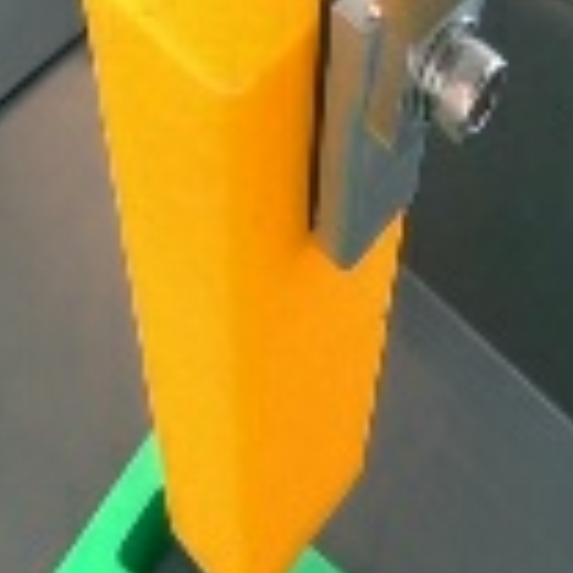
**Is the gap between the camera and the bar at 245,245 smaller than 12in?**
Yes

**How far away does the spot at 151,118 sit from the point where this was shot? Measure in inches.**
Roughly 4.8in.

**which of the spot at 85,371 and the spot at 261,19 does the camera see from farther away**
The spot at 85,371.

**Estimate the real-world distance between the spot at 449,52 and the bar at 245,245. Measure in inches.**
I get 1.4in.

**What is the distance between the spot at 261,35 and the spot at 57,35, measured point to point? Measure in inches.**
About 19.7in, straight-line.

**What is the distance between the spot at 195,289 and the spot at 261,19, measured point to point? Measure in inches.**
Somewhere around 1.6in.

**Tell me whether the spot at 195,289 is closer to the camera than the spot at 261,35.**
No

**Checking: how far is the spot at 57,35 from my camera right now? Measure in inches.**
The camera is 22.7in from the spot at 57,35.

